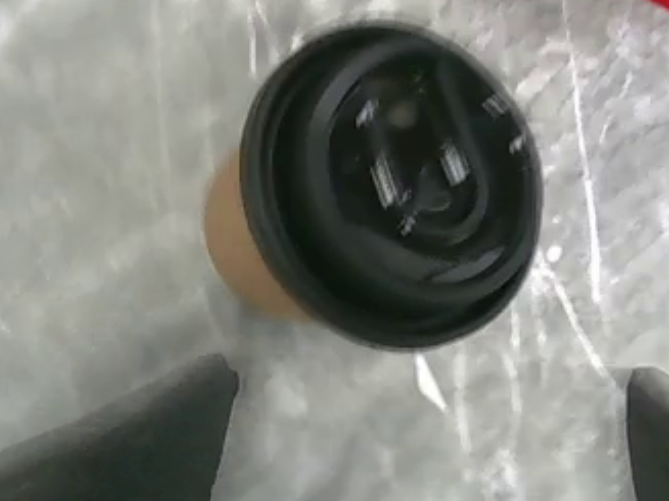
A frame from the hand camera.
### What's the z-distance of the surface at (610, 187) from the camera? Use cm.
37.4 cm

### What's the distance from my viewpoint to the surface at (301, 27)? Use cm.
31.4 cm

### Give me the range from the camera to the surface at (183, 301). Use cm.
28.1 cm

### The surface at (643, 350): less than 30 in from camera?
Yes

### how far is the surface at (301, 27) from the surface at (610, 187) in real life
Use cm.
16.6 cm

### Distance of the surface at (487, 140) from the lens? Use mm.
213 mm

